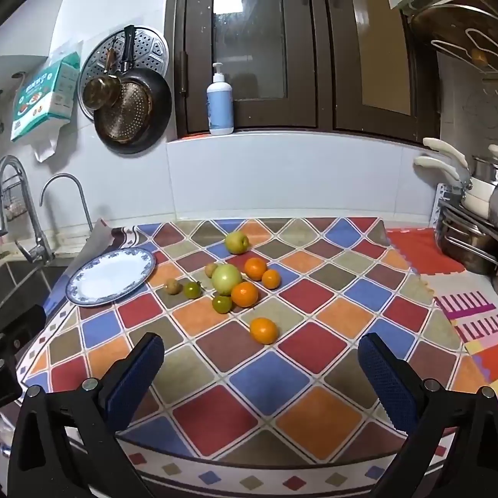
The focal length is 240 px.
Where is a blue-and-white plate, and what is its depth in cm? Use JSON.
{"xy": [111, 275], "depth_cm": 43.2}
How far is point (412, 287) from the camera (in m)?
0.369
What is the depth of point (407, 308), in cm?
32.8
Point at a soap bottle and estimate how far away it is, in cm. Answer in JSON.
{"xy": [220, 113], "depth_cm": 45.0}
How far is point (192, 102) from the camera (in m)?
0.481
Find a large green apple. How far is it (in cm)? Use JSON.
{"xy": [237, 243], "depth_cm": 47.4}
